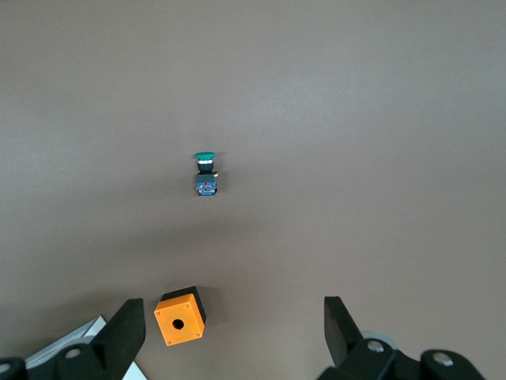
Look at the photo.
**Question:** How far should the jaws open to grab the orange box?
**Answer:** 3.4 inches

**Question:** Find the distance between the orange box and the camera.
**Answer:** 22.7 inches

